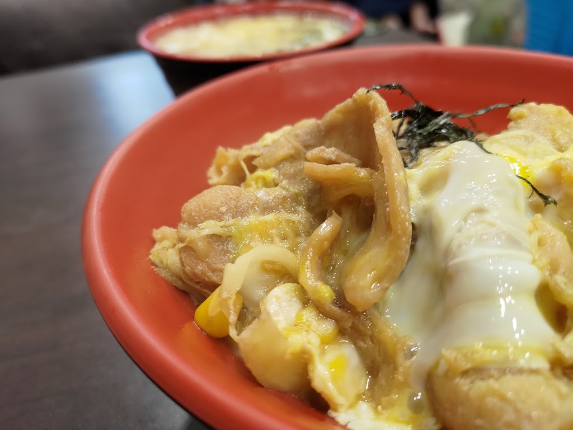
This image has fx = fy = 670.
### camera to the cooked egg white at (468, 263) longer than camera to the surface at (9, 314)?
no

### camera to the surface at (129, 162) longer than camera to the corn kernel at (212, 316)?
yes

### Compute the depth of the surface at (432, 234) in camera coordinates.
Looks like 13.6 cm.

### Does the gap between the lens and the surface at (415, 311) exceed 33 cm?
no

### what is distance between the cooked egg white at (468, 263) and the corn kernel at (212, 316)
It comes to 5.5 cm.

